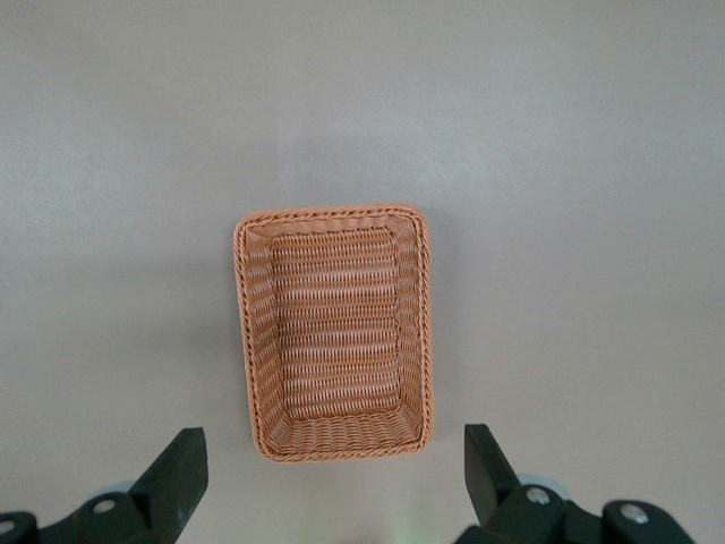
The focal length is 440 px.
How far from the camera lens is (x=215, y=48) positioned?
1.849ft

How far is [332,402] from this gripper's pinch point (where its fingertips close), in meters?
0.499

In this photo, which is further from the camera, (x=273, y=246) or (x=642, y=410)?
(x=642, y=410)

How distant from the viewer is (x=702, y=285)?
62.5 cm

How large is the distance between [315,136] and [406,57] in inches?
6.15

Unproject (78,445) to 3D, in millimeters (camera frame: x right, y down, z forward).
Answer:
(-432, 260, 655)

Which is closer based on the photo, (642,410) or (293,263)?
(293,263)

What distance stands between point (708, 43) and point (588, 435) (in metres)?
0.567

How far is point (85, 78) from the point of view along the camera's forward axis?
568 mm

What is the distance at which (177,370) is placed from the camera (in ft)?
2.091

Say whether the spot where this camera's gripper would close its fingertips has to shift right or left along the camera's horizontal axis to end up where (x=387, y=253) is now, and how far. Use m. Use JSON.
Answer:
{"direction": "right", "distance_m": 0.042}

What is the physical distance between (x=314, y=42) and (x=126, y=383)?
54.7cm

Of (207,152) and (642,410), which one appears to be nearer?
(207,152)

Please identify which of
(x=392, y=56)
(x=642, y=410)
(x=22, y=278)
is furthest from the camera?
(x=642, y=410)

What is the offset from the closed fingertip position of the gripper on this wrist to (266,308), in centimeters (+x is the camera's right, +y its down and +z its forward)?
(-12.4, -1.2, 43.7)

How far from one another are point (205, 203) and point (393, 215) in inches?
10.19

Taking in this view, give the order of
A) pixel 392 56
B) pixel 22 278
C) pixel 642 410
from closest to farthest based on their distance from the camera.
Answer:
1. pixel 392 56
2. pixel 22 278
3. pixel 642 410

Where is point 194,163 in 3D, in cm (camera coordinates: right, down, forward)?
(-23.0, -14.8, 58.9)

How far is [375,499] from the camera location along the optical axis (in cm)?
67.8

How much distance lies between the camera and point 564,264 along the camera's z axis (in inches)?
24.34

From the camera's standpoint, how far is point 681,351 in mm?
642

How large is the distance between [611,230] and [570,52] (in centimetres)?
24.5

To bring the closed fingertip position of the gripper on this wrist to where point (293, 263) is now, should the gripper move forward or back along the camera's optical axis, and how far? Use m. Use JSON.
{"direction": "forward", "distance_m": 0.444}

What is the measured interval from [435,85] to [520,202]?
19.4cm

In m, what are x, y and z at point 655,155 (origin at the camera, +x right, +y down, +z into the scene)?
(0.397, -0.161, 0.594)

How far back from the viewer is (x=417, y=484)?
67.5 cm

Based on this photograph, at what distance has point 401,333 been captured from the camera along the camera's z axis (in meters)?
0.619
